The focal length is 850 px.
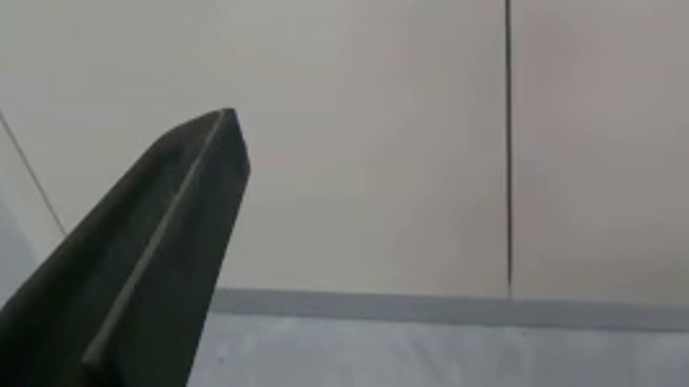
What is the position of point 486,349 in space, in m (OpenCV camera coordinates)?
(0.153, 0.164, 0.874)

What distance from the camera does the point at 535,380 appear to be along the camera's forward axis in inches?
33.06

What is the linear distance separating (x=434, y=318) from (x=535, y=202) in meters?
0.268

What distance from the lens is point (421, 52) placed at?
22.71 inches

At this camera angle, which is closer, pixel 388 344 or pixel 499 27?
pixel 499 27

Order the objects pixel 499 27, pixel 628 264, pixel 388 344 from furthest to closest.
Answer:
1. pixel 388 344
2. pixel 628 264
3. pixel 499 27

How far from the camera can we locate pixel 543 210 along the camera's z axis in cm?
67.5

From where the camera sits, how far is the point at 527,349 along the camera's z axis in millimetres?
864

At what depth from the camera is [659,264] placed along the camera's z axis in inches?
27.81

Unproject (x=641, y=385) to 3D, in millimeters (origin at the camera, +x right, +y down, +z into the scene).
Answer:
(301, 195, 811)

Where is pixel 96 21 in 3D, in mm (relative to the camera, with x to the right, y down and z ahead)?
(-164, -119, 606)

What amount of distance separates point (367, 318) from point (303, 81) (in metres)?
0.376

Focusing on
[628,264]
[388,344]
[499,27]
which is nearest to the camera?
[499,27]

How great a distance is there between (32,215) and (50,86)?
16.0 cm

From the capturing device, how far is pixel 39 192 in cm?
75.5

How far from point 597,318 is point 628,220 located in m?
0.218

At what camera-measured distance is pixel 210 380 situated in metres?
0.910

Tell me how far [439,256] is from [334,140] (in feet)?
0.521

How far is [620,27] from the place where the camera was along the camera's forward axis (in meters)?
0.530

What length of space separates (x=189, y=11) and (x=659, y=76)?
1.067 ft

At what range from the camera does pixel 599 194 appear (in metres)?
0.651
